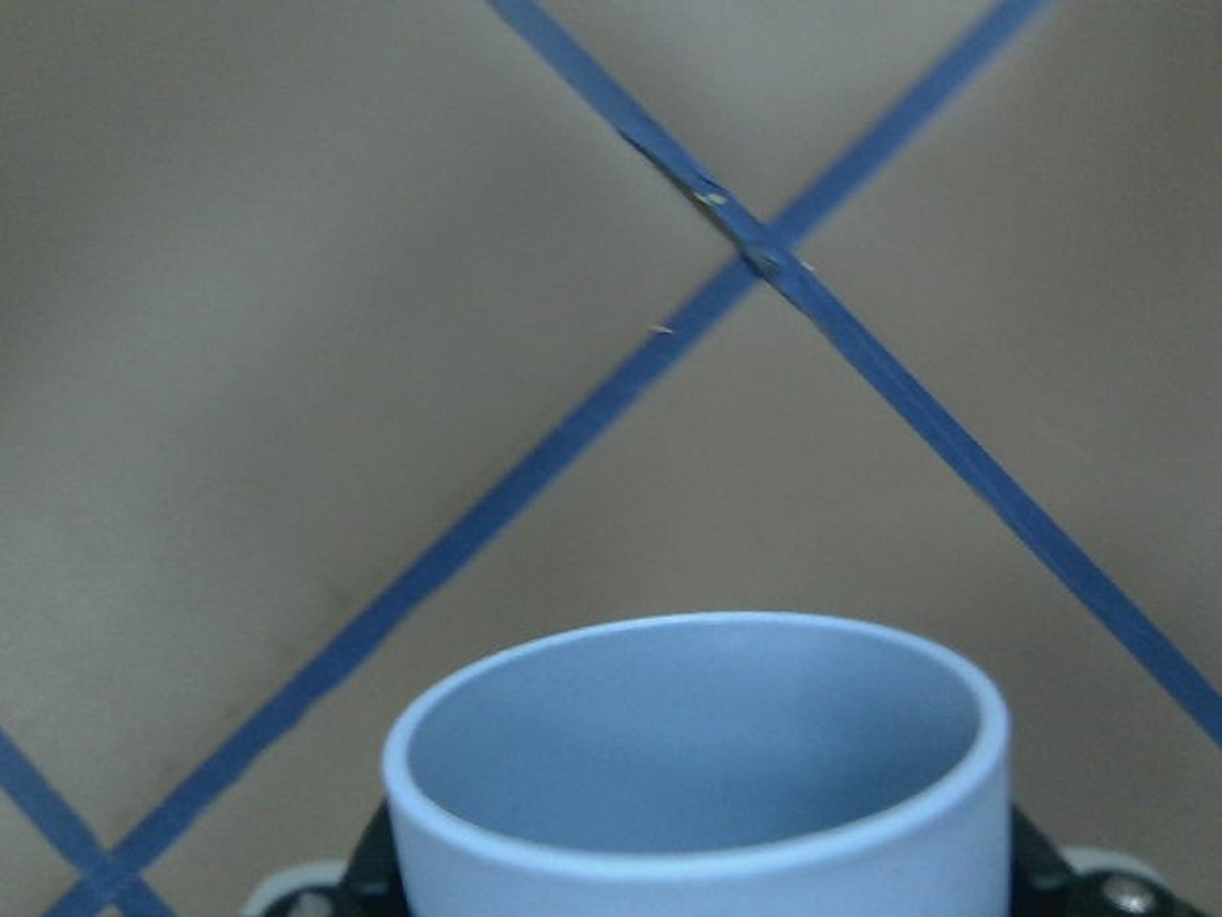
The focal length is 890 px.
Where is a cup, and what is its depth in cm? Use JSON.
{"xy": [711, 763], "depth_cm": 14.3}
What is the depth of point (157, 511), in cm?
23.6
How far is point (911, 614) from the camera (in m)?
0.241
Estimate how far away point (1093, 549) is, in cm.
24.4
